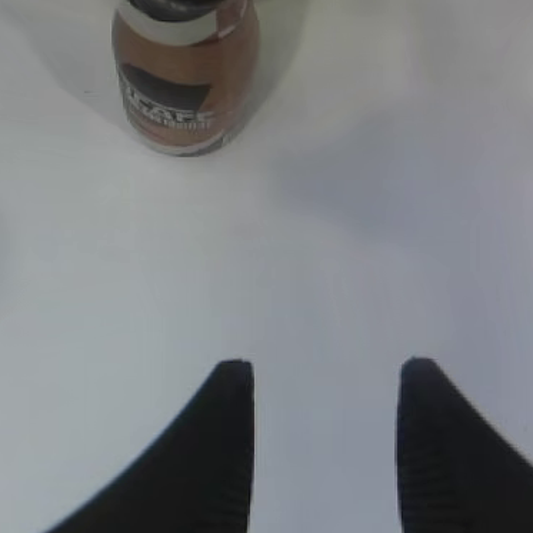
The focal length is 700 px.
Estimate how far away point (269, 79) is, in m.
0.361
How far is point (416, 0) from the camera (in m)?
0.386
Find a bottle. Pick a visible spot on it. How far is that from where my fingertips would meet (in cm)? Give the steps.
Where the fingertips would meet: at (327, 410), depth ≈ 12.0 cm
Bottle: at (187, 23), depth ≈ 23.2 cm
Ahead = object depth - fingertip depth = 23.2 - 12.0 = 11.2 cm
Right of the fingertips ≈ -4.4 cm
Down from the fingertips ≈ -9.8 cm
Total distance = √(ahead² + right² + down²) = √(11.2² + (-4.4)² + (-9.8)²) = 15.5 cm
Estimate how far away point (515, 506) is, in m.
0.076
